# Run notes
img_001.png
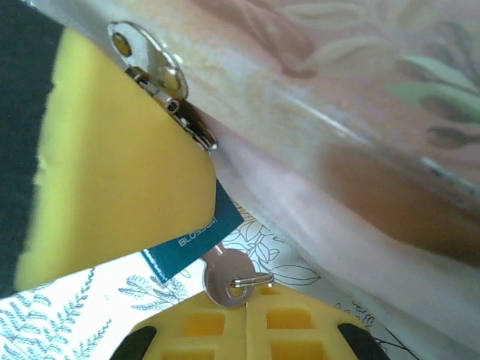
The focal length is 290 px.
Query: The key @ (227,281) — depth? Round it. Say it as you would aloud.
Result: Three inches
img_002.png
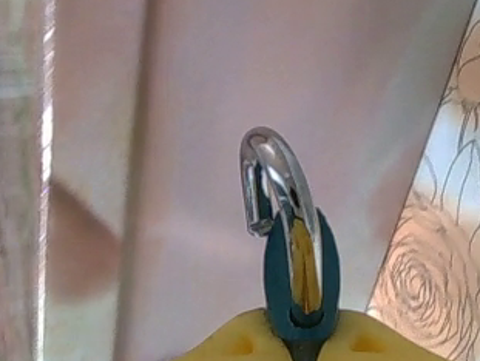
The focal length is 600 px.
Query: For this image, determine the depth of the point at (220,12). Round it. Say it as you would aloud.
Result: Four inches
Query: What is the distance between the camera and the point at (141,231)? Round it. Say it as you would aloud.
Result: Five inches
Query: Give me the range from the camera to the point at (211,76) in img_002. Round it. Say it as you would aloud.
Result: Four inches
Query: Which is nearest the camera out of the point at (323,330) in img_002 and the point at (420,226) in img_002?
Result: The point at (323,330) in img_002
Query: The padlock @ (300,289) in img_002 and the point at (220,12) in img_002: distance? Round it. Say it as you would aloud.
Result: Two inches
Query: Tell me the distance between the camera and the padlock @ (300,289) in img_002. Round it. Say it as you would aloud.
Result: Three inches
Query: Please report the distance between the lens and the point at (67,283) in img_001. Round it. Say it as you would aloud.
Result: Six inches
